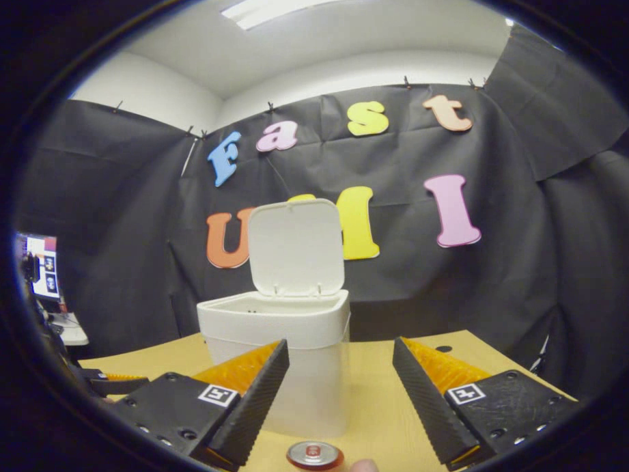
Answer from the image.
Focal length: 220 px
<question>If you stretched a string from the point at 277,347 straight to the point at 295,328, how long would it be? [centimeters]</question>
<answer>In the real scene, the point at 277,347 and the point at 295,328 are separated by 9.0cm, point to point.</answer>
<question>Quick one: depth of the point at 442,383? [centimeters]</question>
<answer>The distance between the camera and the point at 442,383 comes out to 6.6cm.</answer>
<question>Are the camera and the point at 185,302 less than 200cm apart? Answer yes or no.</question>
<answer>Yes.</answer>
